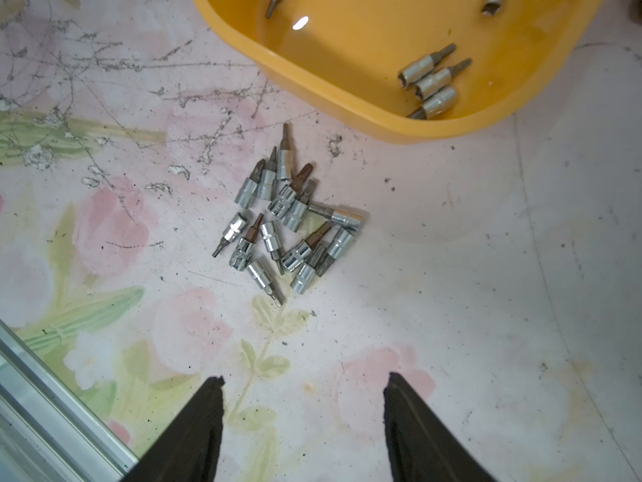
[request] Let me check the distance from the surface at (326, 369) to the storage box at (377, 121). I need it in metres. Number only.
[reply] 0.150
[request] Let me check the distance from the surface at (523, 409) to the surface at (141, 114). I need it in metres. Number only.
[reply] 0.312
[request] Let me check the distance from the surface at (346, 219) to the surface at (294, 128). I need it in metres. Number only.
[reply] 0.066
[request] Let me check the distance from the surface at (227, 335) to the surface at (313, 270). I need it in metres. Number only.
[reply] 0.079
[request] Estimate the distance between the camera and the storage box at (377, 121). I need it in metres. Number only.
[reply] 0.108
